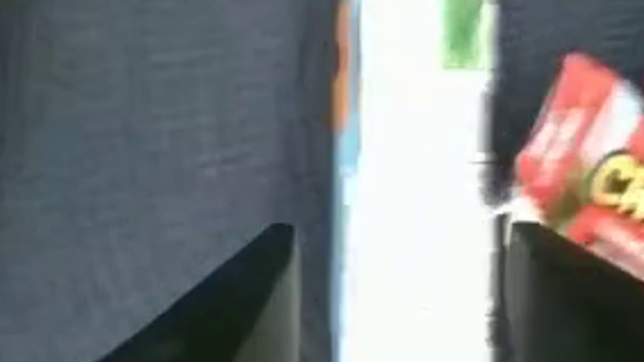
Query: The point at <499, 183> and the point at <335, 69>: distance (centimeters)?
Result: Roughly 4.6 centimeters.
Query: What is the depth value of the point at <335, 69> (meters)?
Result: Around 0.171 meters.
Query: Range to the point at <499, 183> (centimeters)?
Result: I'd say 15.7 centimeters.
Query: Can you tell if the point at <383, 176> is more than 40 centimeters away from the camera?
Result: no
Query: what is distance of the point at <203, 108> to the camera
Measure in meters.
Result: Somewhere near 0.178 meters.
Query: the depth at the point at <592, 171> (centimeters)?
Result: It's roughly 15.0 centimeters from the lens.
